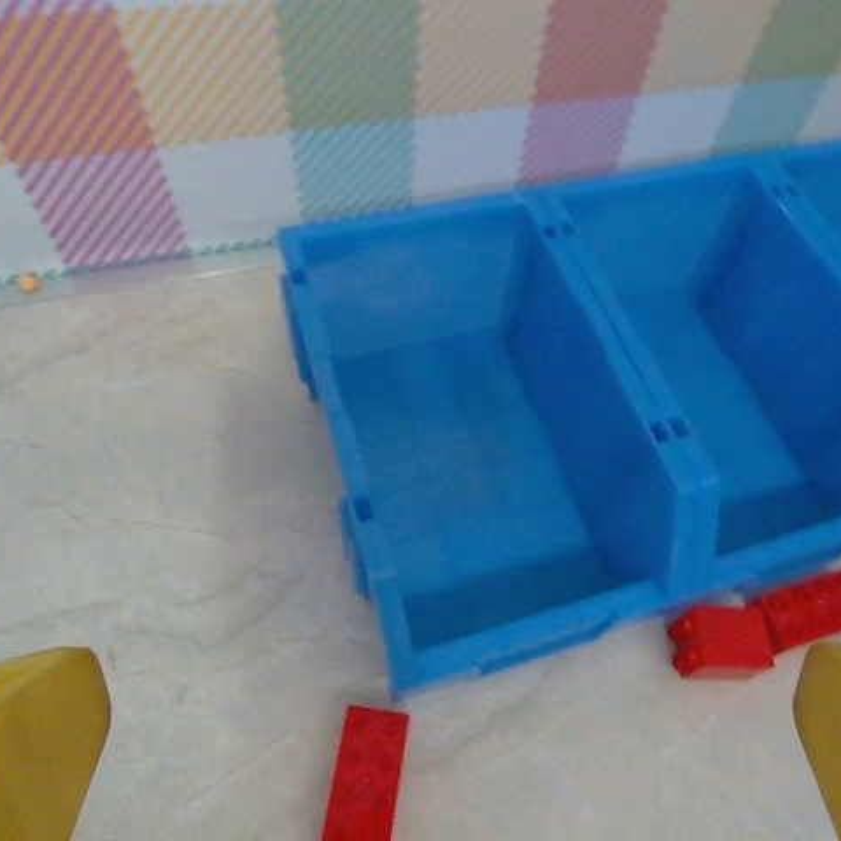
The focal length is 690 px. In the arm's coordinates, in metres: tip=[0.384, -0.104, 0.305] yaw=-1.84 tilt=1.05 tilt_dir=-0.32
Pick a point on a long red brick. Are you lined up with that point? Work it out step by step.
Long red brick: pixel (367, 771)
Where the gripper would land if lowered vertically: (395, 824)
Gap right in the picture ~ -0.014 m
Gap up in the picture ~ 0.021 m
Picture right, in the arm's axes = (cos(yaw), sin(yaw)) = (cos(-1.84), sin(-1.84)) = (-0.266, -0.964)
Picture up, in the arm's axes = (-sin(yaw), cos(yaw)) = (0.964, -0.266)
Move = gap right * picture right + gap up * picture up = -0.014 * (-0.266, -0.964) + 0.021 * (0.964, -0.266) = (0.024, 0.008) m
Target = tip + move = (0.384, -0.104) + (0.024, 0.008) = (0.408, -0.096) m
Length of the move = sqrt(0.024**2 + 0.008**2) = 0.025 m
Lined up (within 0.02 m)? 0.025 >= 0.02, so no
